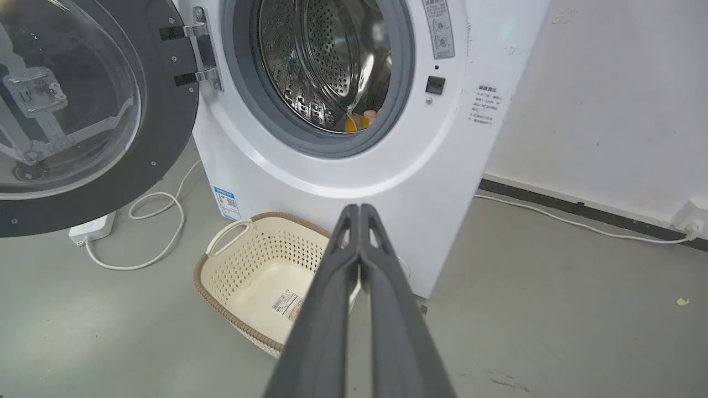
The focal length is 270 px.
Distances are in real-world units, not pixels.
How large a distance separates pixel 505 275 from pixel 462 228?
180 millimetres

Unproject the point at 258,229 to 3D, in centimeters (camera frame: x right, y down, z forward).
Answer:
(-21.9, 7.3, 63.2)

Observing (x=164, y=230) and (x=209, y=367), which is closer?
(x=209, y=367)

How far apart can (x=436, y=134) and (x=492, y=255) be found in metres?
0.517

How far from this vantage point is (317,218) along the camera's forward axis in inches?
23.90

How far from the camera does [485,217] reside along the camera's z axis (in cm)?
87.9

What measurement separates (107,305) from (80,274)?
5.89 inches

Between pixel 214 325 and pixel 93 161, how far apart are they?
39.5 cm

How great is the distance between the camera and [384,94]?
0.769 m

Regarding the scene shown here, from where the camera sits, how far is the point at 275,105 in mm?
563

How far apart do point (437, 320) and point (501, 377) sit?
0.156m

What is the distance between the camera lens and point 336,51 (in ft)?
2.520

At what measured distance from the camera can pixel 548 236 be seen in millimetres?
818

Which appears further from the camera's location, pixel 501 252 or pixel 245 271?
pixel 501 252

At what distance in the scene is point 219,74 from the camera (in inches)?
19.97

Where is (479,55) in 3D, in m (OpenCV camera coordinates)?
(0.146, -0.166, 0.308)

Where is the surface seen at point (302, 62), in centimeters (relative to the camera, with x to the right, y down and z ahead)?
(-14.8, -40.6, 80.4)

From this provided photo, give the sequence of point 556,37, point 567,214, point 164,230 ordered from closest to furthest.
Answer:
point 556,37
point 164,230
point 567,214

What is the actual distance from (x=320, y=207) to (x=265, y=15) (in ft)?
1.244

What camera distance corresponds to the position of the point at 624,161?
29.36 inches

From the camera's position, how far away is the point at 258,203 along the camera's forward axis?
672 millimetres

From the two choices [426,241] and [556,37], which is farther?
[556,37]

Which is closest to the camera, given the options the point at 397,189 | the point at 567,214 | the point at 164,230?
the point at 397,189
